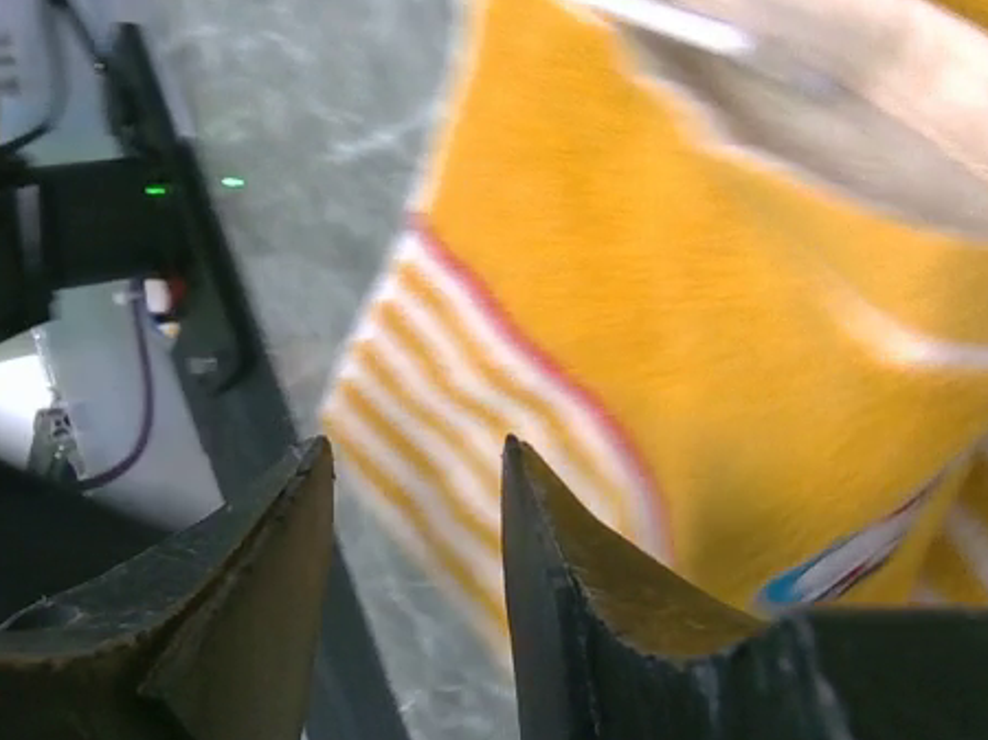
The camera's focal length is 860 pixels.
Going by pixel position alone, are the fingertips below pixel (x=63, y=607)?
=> no
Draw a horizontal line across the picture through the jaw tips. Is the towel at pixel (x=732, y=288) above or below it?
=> above
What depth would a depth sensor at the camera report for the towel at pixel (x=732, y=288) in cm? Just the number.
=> 15.7
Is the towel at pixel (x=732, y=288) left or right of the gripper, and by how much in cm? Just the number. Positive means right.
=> +5.7
